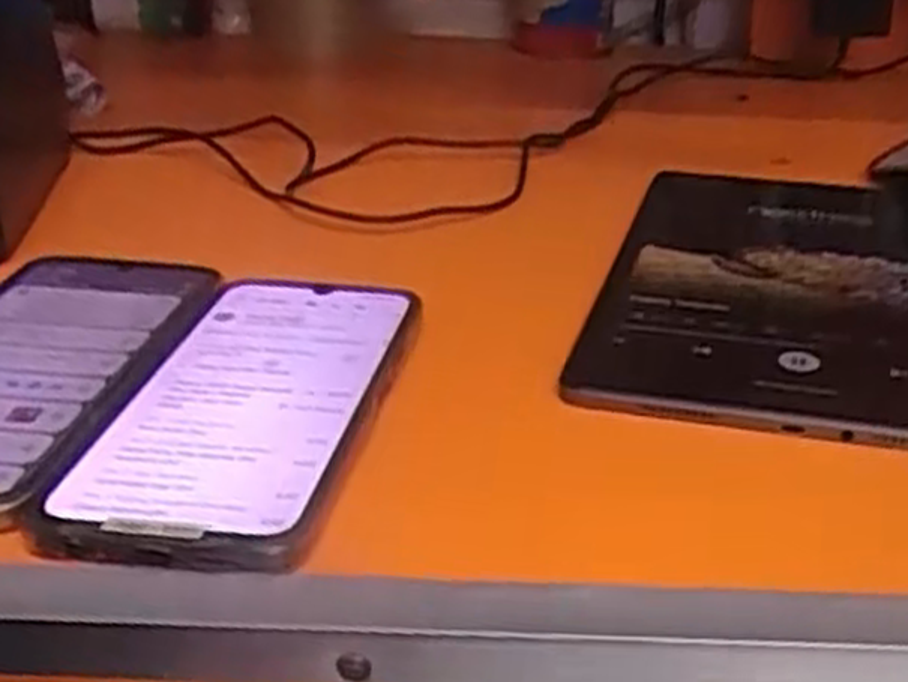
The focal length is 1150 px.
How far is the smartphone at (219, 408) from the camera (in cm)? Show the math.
Edge pixels: (36, 551), (418, 299)
Physical size across the line of sight ≈ 15.1 cm
Apparent size = √((418 − 36)² + (551 − 299)²) = 458 px
Depth = focal length × physical size / apparent size = 1150 × 15.1 / 458 = 37.9 cm
